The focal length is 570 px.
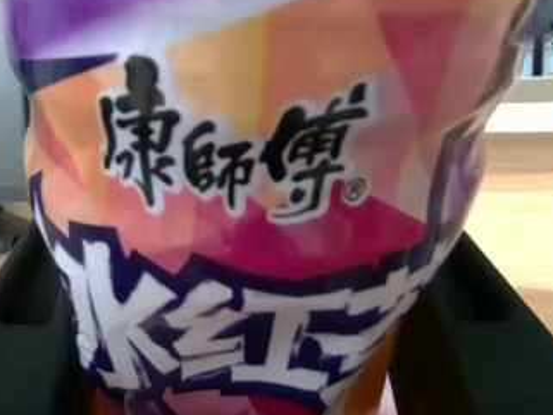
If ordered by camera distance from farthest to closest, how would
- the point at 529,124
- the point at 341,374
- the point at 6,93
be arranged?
the point at 6,93 > the point at 529,124 > the point at 341,374

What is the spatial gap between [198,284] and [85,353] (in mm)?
23

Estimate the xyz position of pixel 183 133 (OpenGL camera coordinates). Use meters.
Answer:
(-0.009, 0.007, -0.055)

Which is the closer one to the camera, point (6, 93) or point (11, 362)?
point (11, 362)

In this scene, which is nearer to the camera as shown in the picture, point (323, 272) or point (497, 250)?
point (323, 272)

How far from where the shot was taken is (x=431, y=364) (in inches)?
3.39

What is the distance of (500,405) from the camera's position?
7.2cm

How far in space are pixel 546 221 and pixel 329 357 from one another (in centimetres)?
47.1

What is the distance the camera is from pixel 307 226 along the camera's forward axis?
63 mm

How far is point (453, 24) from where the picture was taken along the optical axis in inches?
2.19

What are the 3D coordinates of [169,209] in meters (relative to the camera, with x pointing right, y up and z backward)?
(-0.012, 0.000, -0.059)

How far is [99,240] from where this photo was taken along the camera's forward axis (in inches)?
2.47

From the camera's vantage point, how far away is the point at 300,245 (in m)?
0.064

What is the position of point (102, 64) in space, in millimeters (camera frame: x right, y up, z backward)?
(-17, 14, -52)

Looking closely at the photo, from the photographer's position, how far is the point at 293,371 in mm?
75

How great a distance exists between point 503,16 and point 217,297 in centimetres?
4.2

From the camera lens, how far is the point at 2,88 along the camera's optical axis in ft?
1.639

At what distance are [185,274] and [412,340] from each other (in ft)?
0.147

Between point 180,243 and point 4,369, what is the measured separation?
3.0 cm

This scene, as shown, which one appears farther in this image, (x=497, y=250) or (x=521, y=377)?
(x=497, y=250)

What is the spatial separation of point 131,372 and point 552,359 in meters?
0.055

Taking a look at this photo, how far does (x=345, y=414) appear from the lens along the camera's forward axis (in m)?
0.086

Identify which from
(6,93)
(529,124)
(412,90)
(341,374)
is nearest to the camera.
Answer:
(412,90)
